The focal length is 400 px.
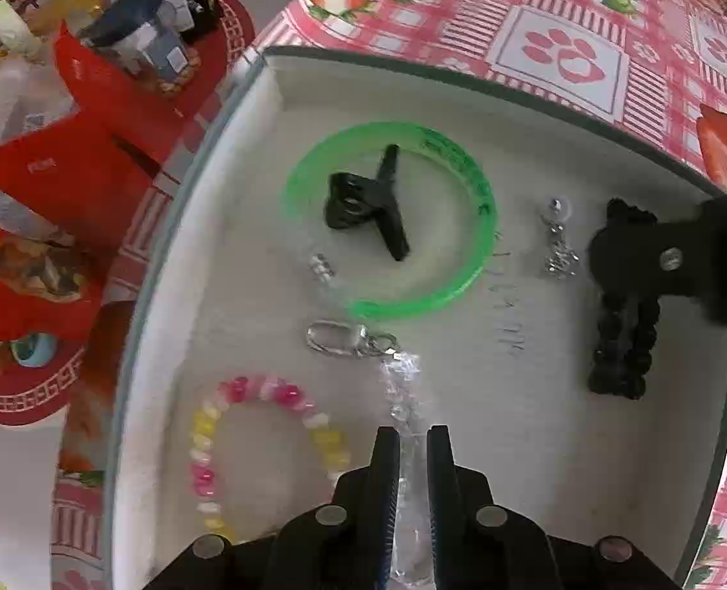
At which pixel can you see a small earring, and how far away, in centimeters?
(560, 244), 14.1 centimeters

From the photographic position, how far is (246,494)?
0.425ft

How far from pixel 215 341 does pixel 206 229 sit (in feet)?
0.139

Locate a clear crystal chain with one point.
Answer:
(405, 386)

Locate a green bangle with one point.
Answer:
[458, 284]

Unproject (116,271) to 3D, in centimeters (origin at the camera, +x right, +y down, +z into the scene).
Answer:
(-10.1, -1.2, 14.0)

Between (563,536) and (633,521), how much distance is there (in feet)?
0.111

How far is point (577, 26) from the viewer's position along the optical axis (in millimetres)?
176

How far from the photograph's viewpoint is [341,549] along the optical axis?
0.213 ft

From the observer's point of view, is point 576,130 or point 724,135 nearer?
point 576,130

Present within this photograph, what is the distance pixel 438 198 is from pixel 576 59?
0.132 meters

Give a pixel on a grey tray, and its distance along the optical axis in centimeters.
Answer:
(256, 108), 14.6 centimeters

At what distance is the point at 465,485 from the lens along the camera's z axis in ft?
0.268

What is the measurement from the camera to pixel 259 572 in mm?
59

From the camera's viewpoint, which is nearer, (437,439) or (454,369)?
(437,439)

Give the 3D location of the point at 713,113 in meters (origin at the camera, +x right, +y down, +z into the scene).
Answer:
(0.212, -0.124, 0.158)

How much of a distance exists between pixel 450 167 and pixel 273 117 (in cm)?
7.9

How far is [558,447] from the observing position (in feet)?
0.414

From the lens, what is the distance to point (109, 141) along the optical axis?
253 mm

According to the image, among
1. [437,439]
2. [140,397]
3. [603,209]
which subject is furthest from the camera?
[603,209]

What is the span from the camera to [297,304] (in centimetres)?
14.4
